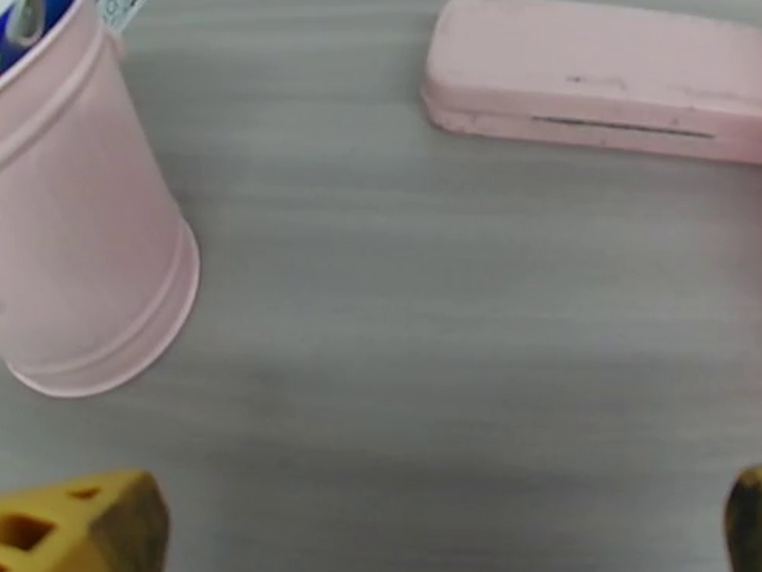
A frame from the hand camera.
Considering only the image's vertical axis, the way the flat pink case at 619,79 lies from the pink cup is up.
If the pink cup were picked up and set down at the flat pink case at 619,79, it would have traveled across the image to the right.
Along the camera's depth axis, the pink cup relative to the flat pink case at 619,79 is closer.
